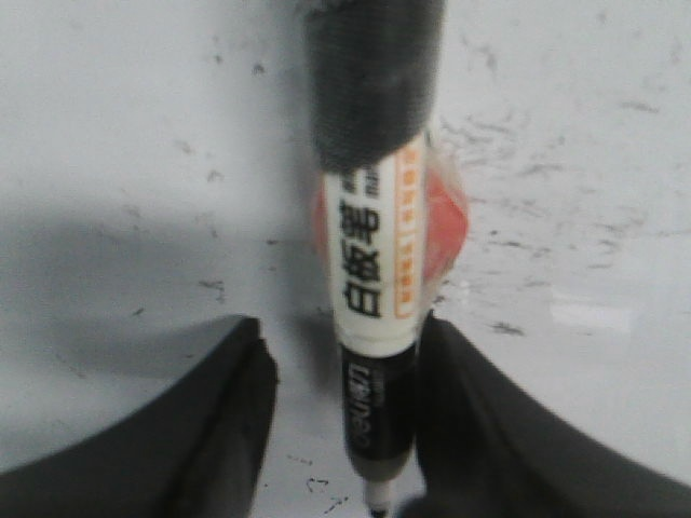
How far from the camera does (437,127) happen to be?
0.097 m

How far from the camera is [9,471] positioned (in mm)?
66

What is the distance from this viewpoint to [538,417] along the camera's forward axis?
7.9 centimetres

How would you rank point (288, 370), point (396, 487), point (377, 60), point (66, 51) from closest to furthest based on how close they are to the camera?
1. point (377, 60)
2. point (66, 51)
3. point (288, 370)
4. point (396, 487)

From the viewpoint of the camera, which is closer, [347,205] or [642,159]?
[347,205]

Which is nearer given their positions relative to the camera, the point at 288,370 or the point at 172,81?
the point at 172,81

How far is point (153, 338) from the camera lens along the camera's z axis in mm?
131

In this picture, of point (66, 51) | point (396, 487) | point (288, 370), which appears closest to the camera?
point (66, 51)

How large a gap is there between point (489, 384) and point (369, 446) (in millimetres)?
30

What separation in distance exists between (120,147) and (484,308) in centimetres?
8.3

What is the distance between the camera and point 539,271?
0.369 feet

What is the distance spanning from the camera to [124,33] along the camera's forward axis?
0.092m

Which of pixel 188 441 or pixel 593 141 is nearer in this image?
pixel 188 441

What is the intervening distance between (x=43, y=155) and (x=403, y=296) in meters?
0.076

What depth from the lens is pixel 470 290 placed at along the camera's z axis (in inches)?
4.58

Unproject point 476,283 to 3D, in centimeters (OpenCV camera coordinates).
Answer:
(2.8, 1.0, 11.5)

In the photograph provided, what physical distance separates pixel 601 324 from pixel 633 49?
60 millimetres

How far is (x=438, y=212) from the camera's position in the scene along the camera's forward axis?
3.56 inches

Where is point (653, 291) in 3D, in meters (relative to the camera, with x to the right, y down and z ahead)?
(0.065, 0.012, 0.113)

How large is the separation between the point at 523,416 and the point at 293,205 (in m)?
0.057

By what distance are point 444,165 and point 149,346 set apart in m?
0.086

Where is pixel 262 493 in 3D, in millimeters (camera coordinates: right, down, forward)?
(-26, 79, 163)

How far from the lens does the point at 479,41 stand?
88mm
